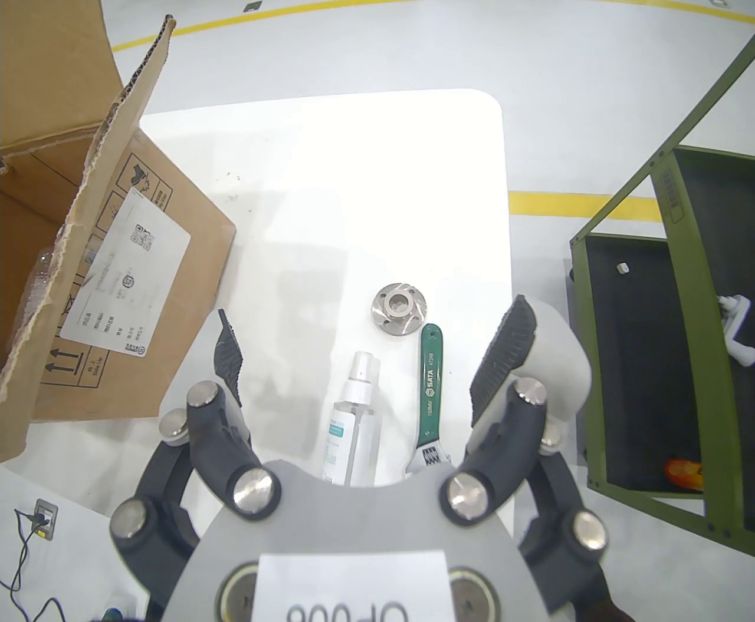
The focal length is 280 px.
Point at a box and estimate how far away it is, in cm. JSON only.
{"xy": [74, 148], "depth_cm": 24.5}
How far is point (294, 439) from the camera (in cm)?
28.2
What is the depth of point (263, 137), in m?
0.419
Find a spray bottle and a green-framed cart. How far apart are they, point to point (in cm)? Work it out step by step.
Spray bottle: at (352, 443), depth ≈ 24.1 cm
Green-framed cart: at (656, 402), depth ≈ 64.4 cm
Gap in the image plane ≈ 75.8 cm
Depth gap = 64.4 - 24.1 = 40.3 cm
Straight-line distance = √(gap in the image plane² + depth gap²) = √(75.8² + 40.3²) = 85.8 cm
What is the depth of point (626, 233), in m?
0.885
